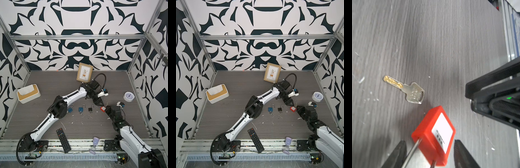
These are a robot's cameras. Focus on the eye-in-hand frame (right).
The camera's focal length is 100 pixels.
the key near column 405, row 89 side relative to gripper (left/right)	Left
Image vertical correction to aim the gripper at the key near column 405, row 89	Up
